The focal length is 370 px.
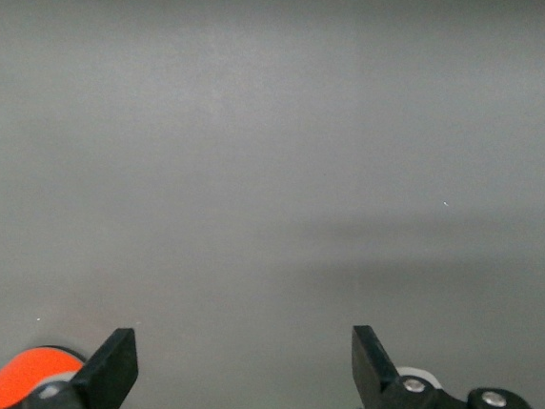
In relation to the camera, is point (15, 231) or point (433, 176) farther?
point (15, 231)

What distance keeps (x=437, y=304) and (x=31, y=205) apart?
0.699 metres

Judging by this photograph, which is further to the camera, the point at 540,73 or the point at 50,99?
the point at 50,99

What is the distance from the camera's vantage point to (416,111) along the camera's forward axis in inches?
21.59

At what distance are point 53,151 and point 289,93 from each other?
0.391m

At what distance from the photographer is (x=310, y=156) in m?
0.572

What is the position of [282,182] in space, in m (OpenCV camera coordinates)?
(0.016, -0.034, 0.582)

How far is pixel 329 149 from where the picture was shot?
0.568 m

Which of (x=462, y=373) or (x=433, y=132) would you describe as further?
(x=462, y=373)

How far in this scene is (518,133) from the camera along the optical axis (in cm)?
54.5

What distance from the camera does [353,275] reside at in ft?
1.983

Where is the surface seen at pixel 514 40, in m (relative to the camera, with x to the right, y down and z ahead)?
(0.339, -0.230, 0.521)

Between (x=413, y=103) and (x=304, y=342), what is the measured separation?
1.398 feet

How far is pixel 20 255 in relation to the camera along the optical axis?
2.085 feet

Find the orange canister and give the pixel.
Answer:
(18, 373)

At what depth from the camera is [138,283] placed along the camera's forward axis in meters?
0.632

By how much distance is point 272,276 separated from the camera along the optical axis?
2.015ft

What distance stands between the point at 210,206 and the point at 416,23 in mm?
407
